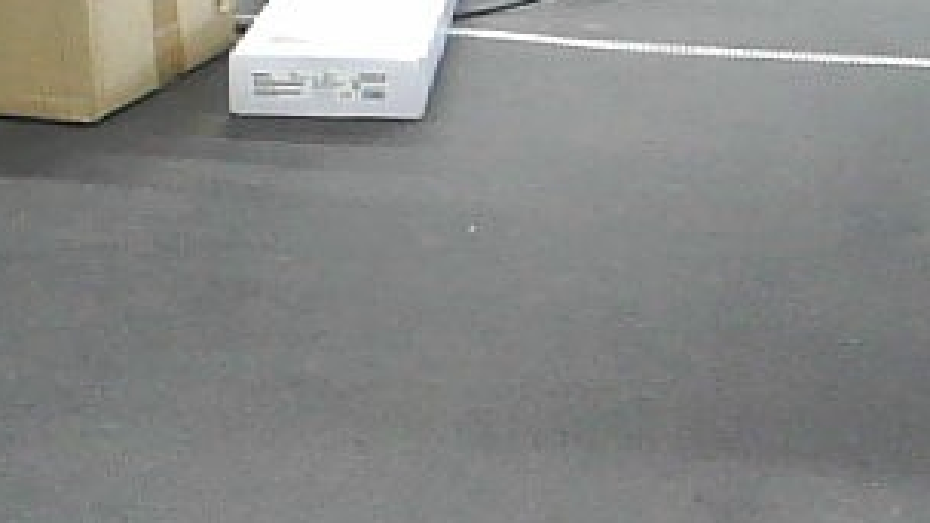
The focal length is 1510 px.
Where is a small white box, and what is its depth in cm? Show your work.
Pixel: (347, 41)
Endpoints: (262, 14), (449, 19)
Apparent size = √((449 − 262)² + (19 − 14)²) = 187 px
Actual size ≈ 14.5 cm
Distance = focal length × actual size / apparent size = 1510 × 14.5 / 187 = 117.1 cm
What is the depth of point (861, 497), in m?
0.628
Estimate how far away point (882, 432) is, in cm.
68.2
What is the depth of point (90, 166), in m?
0.995
